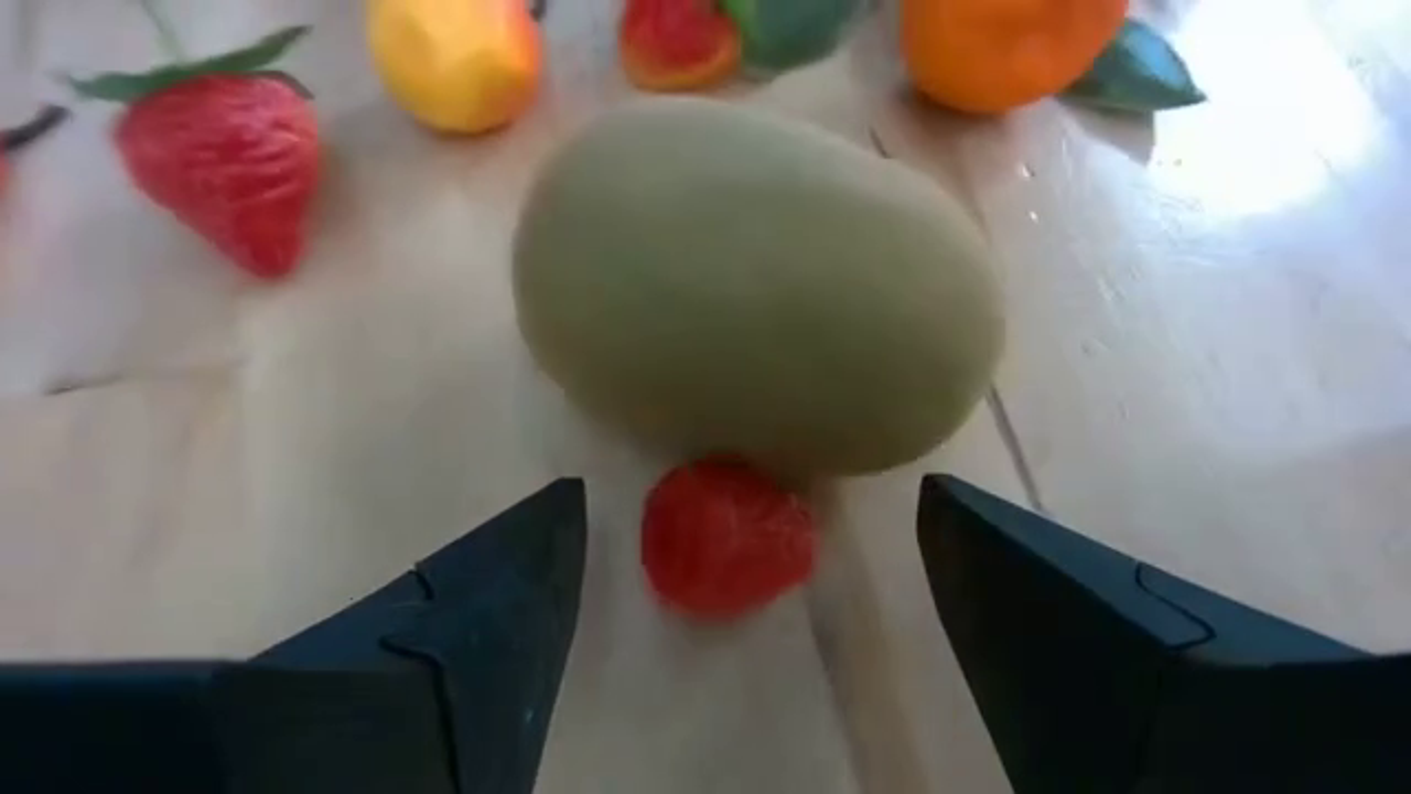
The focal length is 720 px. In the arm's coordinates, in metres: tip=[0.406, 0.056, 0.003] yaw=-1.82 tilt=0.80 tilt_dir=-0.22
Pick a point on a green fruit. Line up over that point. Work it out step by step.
Green fruit: pixel (757, 294)
Going straight down, the gripper lands at: (767, 517)
Gap right in the picture ≈ -0.002 m
Gap up in the picture ≈ 0.021 m
Picture right, in the arm's axes = (cos(yaw), sin(yaw)) = (cos(-1.82), sin(-1.82)) = (-0.247, -0.969)
Picture up, in the arm's axes = (-sin(yaw), cos(yaw)) = (0.969, -0.247)
Move = gap right · picture right + gap up · picture up = -0.002 · (-0.247, -0.969) + 0.021 · (0.969, -0.247) = (0.021, -0.003) m
Goal = tip + move = (0.406, 0.056) + (0.021, -0.003) = (0.427, 0.053) m
Distance to move = √(0.021² + (-0.003)²) = 0.021 m
Lined up to begin with (within 0.02 m)? 0.021 ≥ 0.02, so no
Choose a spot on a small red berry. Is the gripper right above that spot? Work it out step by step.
Small red berry: pixel (728, 526)
Going straight down, the gripper lands at: (767, 517)
Gap right in the picture ≈ -0.006 m
Gap up in the picture ≈ -0.002 m
Picture right, in the arm's axes = (cos(yaw), sin(yaw)) = (cos(-1.82), sin(-1.82)) = (-0.247, -0.969)
Picture up, in the arm's axes = (-sin(yaw), cos(yaw)) = (0.969, -0.247)
Move = gap right · picture right + gap up · picture up = -0.006 · (-0.247, -0.969) + (-0.002) · (0.969, -0.247) = (0.000, 0.006) m
Goal = tip + move = (0.406, 0.056) + (0.000, 0.006) = (0.406, 0.062) m
Distance to move = √(0.000² + 0.006²) = 0.006 m
Lined up (within 0.02 m)? 0.006 < 0.02, so yes
